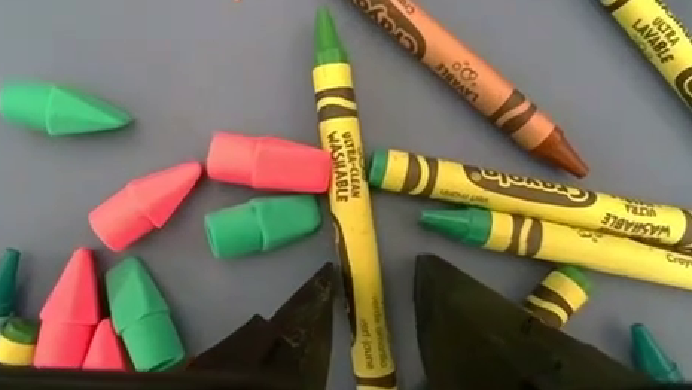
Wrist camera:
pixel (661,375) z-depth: 108 mm
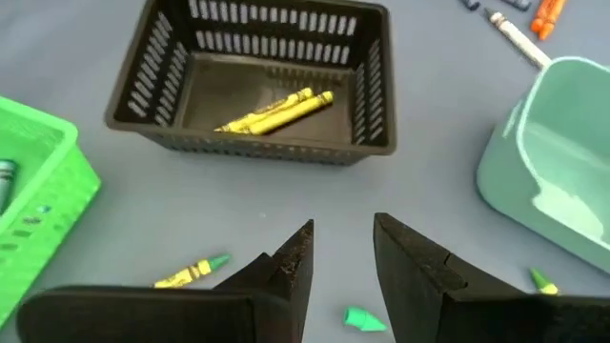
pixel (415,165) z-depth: 227 mm
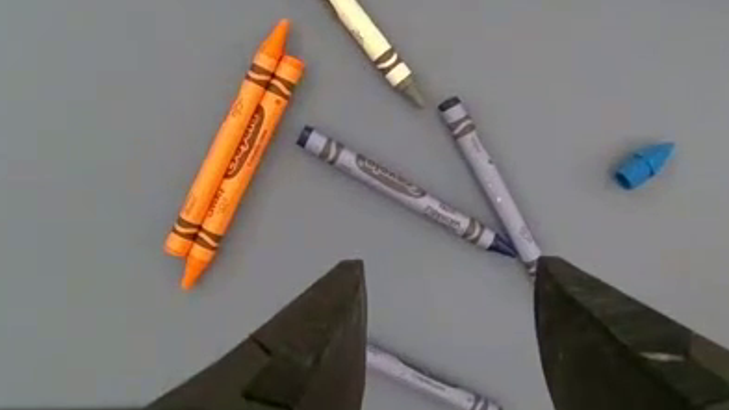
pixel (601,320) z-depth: 78 mm
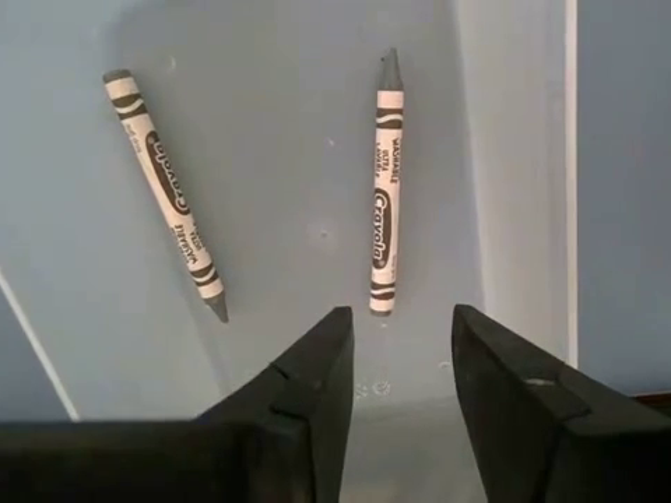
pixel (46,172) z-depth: 166 mm
